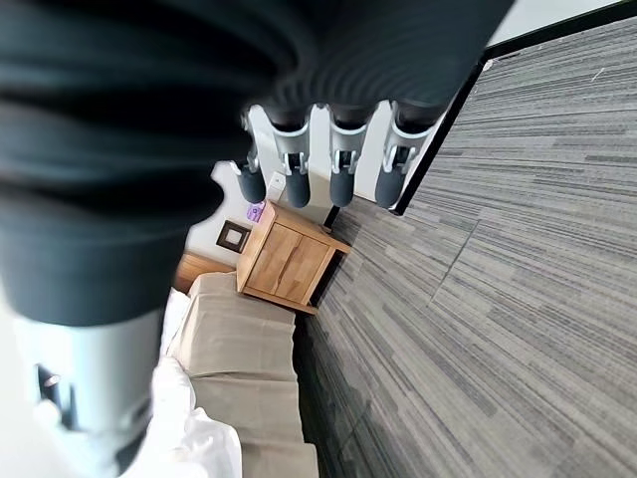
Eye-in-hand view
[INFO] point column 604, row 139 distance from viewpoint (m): 0.631
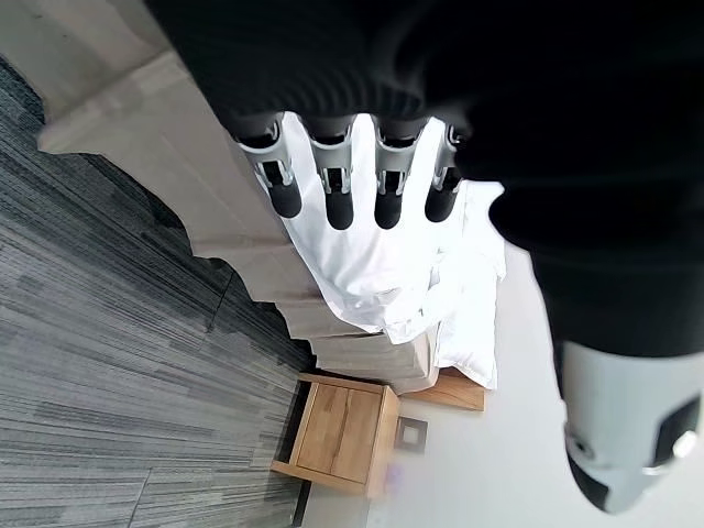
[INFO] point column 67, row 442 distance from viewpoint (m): 0.636
